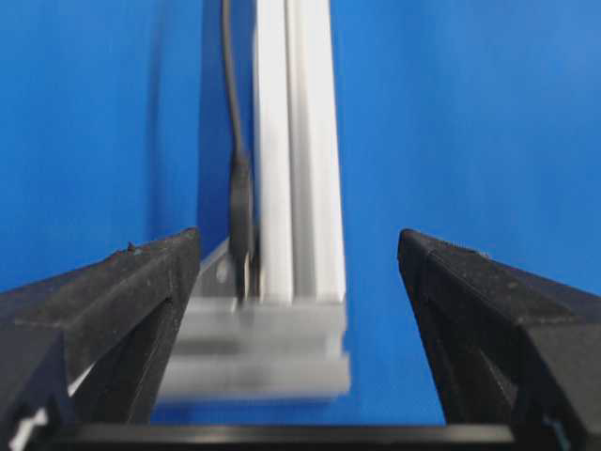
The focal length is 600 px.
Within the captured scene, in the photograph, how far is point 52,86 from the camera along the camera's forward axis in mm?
256

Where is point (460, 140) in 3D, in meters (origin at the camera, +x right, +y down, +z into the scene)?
(0.079, -0.037, 0.276)

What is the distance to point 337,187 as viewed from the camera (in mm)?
226

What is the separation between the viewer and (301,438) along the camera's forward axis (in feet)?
0.23

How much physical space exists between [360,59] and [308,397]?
157 millimetres

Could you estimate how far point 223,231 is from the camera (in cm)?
24.3

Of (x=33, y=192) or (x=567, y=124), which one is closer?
(x=33, y=192)

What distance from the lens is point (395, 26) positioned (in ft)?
0.96

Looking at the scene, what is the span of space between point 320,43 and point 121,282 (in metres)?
0.18

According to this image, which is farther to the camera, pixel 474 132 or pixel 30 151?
pixel 474 132

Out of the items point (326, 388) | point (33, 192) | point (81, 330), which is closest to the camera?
point (81, 330)

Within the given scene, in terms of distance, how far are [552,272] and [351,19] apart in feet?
0.49

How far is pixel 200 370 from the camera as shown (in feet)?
0.66

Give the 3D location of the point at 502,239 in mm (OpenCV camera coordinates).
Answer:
(93, 8, 261)

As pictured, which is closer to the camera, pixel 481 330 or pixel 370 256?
pixel 481 330

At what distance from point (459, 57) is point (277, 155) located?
11.8cm

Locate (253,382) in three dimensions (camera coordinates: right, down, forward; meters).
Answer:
(-0.012, 0.054, 0.202)

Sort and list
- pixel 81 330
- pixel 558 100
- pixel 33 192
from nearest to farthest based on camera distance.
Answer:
pixel 81 330, pixel 33 192, pixel 558 100

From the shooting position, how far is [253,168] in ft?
0.82

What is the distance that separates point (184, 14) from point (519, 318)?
236 mm

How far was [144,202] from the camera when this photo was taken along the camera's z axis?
0.24m

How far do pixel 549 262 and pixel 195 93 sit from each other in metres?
0.17

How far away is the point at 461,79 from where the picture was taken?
0.946 ft
